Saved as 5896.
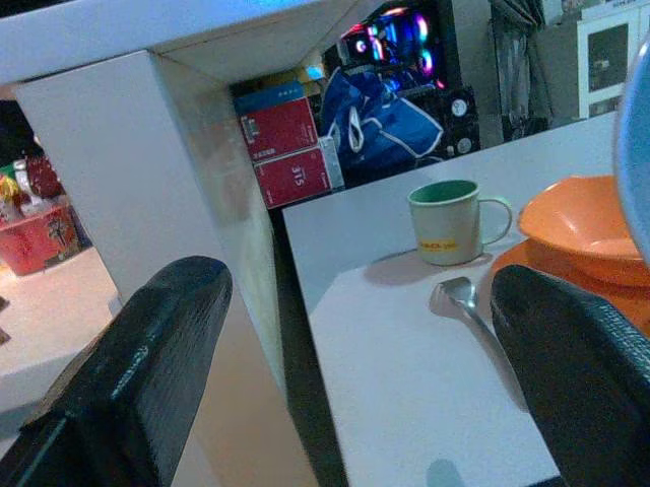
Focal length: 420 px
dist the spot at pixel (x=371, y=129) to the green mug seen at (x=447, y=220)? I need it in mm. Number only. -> 565
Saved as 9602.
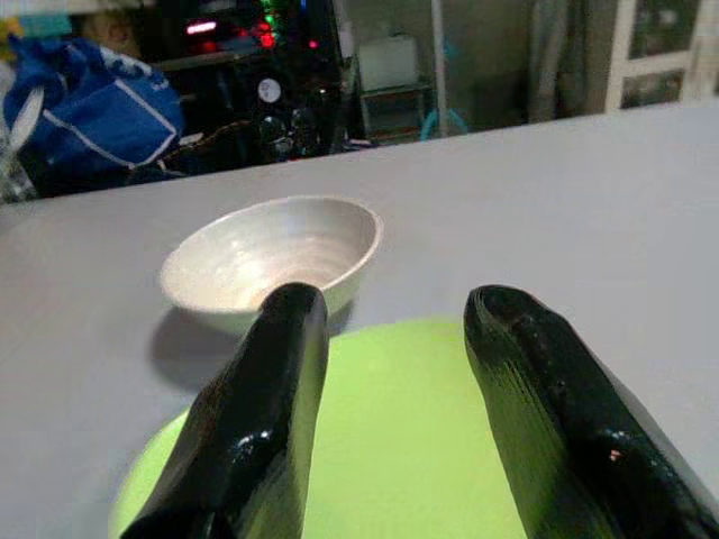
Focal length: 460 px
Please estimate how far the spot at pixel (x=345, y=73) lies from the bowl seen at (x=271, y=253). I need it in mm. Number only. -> 949
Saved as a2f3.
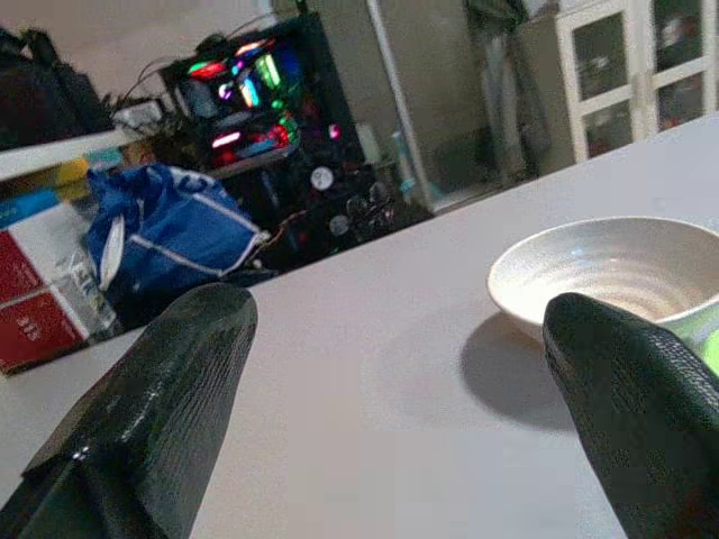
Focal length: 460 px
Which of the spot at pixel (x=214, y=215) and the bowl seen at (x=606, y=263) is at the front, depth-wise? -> bowl seen at (x=606, y=263)
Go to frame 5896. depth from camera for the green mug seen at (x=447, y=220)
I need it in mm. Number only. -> 455
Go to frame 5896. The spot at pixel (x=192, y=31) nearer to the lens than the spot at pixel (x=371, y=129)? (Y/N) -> Y
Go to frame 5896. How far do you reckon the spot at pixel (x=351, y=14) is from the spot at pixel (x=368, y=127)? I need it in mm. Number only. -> 605
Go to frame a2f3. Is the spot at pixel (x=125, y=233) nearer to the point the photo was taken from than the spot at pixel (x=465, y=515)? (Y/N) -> N
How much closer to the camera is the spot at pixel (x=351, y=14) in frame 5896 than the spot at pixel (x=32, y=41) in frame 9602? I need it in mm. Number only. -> 434
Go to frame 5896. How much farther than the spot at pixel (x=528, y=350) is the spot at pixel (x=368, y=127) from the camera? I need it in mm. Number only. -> 877
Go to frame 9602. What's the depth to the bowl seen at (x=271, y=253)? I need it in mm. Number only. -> 378
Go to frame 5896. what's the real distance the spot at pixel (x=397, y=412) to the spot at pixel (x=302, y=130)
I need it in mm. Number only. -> 685
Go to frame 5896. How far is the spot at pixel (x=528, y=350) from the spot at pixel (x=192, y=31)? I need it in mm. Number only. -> 276
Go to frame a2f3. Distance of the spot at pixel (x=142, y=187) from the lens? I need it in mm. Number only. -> 813
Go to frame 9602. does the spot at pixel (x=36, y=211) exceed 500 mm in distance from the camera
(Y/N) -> Y
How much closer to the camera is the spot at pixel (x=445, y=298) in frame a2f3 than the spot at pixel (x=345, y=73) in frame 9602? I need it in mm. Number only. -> 715
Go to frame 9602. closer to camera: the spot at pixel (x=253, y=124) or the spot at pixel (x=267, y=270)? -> spot at pixel (x=267, y=270)
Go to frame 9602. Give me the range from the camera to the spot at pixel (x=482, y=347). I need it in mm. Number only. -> 92
